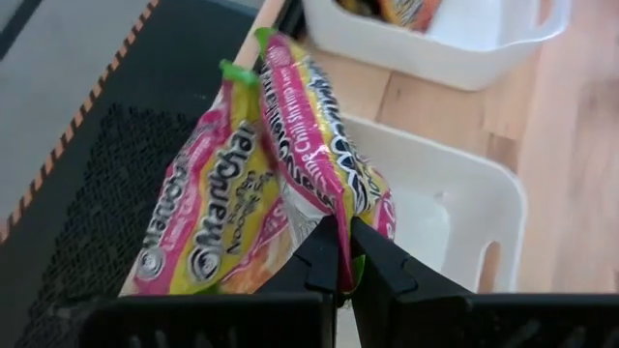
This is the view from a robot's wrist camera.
From the viewpoint of this photo, the point at x=542, y=196 is 268 mm away.
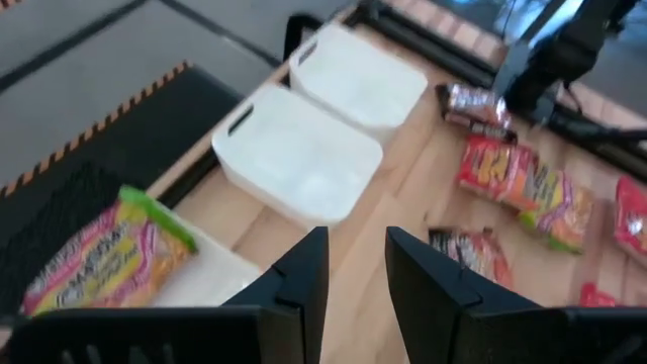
From the viewpoint of this photo, the point at x=156, y=91 is 1392 mm away.
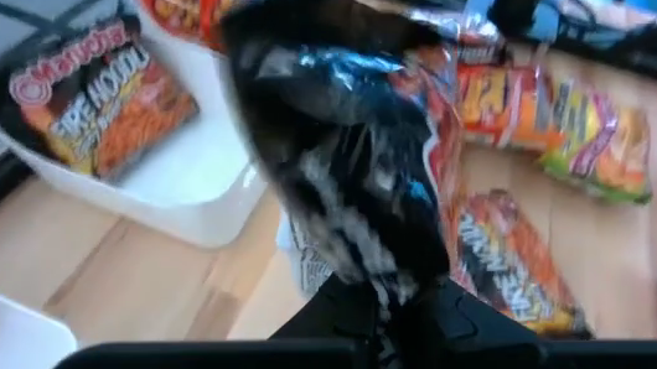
From the viewpoint of this photo, the point at x=476, y=130 is 392 mm away.
